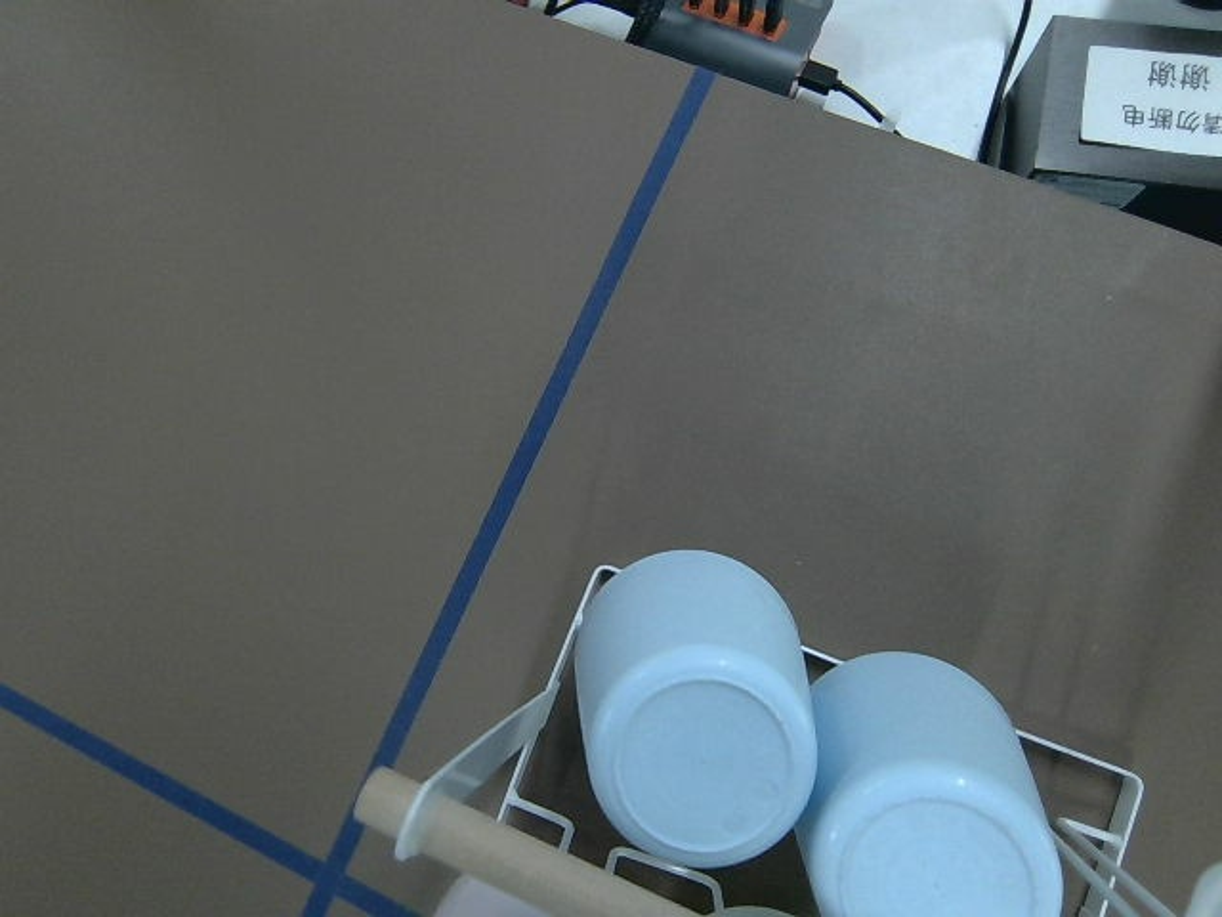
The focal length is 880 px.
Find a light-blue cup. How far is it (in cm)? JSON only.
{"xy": [694, 696], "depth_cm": 21.7}
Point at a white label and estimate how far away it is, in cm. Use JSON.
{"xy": [1152, 100], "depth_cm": 41.6}
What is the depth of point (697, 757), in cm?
21.6
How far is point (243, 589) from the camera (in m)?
0.405
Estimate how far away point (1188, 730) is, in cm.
34.8
